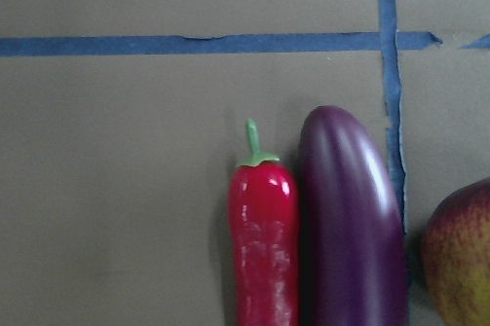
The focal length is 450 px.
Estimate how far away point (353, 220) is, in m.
0.191
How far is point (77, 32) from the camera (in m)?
0.232
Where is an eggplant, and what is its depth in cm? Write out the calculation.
Location: (356, 268)
Edge pixels: (310, 241), (403, 239)
Span in pixels = √((403 − 310)² + (241 − 239)²) = 93 px
Real span ≈ 4.0 cm
Distance from the camera = focal length × real span ÷ span in pixels = 450 × 4.0 ÷ 93 = 19.4 cm
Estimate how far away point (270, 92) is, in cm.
23.4
